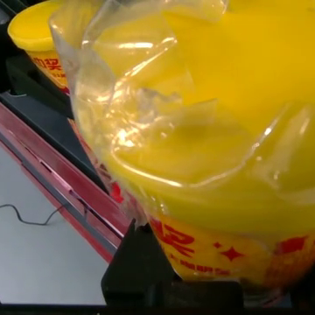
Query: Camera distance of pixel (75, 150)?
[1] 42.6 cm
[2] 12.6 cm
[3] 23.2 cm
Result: 1
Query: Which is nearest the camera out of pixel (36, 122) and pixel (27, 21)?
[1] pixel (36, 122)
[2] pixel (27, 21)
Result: 2
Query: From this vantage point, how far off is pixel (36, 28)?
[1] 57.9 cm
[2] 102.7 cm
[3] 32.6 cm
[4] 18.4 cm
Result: 4
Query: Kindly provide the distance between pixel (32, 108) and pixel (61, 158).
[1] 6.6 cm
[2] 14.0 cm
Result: 2
